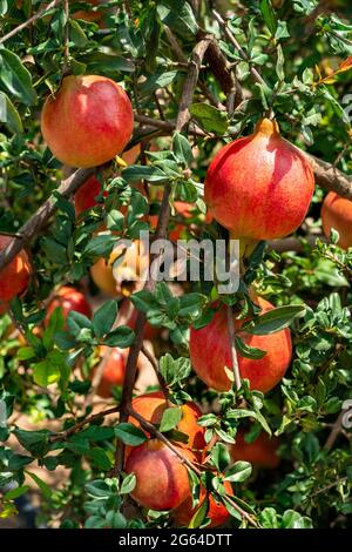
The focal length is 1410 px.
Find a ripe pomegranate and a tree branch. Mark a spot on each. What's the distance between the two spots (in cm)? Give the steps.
Ripe pomegranate: at (259, 186), depth ~ 113.4 cm
Tree branch: at (160, 235), depth ~ 119.5 cm
Gap across the image ~ 9.0 cm
Depth gap = 119.5 - 113.4 = 6.1 cm
Distance = sqrt(gap across the image**2 + depth gap**2) = sqrt(9.0**2 + 6.1**2) = 10.9 cm
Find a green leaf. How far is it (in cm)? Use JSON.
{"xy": [276, 320], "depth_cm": 117.9}
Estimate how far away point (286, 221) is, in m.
1.15
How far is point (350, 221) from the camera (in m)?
1.43
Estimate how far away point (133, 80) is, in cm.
126.0
